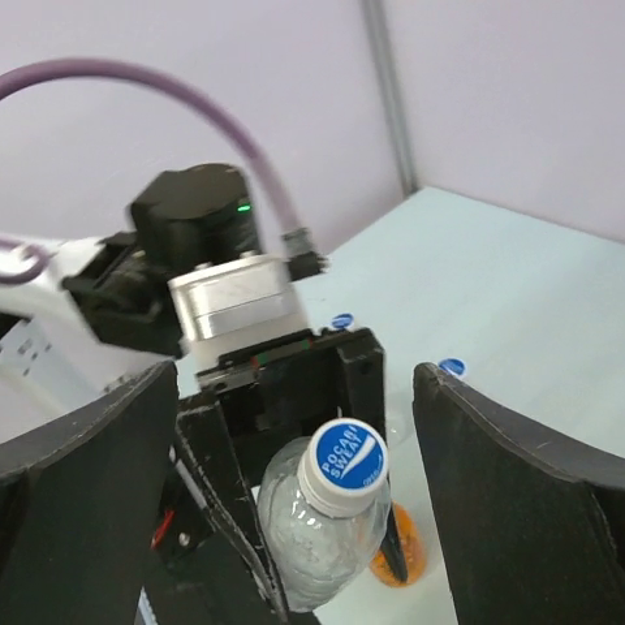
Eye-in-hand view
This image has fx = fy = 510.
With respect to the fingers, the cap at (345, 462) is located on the right.
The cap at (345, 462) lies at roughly 17.7 cm from the camera.
